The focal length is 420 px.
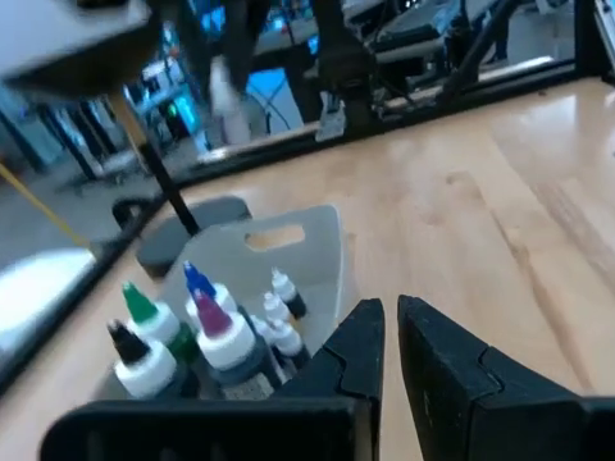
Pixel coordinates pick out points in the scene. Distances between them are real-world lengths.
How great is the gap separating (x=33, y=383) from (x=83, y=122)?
485.0cm

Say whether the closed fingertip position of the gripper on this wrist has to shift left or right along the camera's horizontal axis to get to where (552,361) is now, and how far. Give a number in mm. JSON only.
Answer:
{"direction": "right", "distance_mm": 135}

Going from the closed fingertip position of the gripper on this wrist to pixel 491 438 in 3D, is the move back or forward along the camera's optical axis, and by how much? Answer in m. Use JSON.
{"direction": "back", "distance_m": 0.058}

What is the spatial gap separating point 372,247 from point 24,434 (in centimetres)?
34.6

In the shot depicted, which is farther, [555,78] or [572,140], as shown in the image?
[555,78]

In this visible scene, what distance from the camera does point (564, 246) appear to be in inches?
12.89

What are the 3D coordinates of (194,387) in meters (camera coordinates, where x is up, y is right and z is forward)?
(-0.091, -0.065, 0.246)

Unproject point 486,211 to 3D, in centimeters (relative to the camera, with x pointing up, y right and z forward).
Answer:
(1.9, 18.2, 40.7)

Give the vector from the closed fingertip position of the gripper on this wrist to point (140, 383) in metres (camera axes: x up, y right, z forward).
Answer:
(-0.060, -0.107, 0.116)

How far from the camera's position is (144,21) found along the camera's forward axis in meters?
0.411

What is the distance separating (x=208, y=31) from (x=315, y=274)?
0.222 meters

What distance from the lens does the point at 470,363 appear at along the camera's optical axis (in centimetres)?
6.5

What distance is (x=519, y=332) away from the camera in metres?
0.274

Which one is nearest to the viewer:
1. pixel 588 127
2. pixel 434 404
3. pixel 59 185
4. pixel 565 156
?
pixel 434 404

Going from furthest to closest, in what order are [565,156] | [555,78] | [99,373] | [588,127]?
[555,78] > [588,127] > [565,156] > [99,373]

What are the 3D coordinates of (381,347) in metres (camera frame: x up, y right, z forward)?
(-0.022, 0.014, 0.078)

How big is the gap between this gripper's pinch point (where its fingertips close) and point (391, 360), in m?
0.205

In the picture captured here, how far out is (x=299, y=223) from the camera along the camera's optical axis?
1.197ft

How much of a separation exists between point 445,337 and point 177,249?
0.474 metres

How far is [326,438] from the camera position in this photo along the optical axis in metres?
0.035

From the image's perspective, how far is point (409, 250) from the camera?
398 millimetres

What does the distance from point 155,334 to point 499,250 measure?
0.918 ft

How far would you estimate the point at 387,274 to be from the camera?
379 mm

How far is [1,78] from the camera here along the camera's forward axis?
1.301 feet

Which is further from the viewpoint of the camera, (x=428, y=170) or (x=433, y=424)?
(x=428, y=170)

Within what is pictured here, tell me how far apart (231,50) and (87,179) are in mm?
5177

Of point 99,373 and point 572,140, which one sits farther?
point 572,140
